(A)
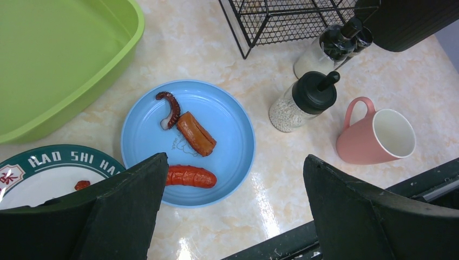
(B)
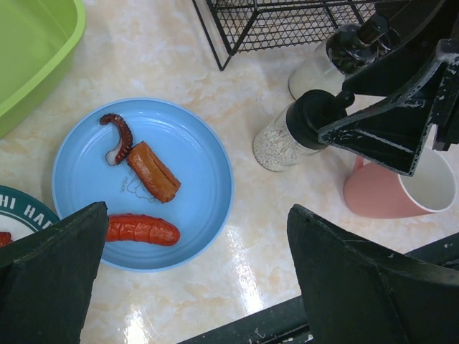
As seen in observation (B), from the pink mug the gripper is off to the left.
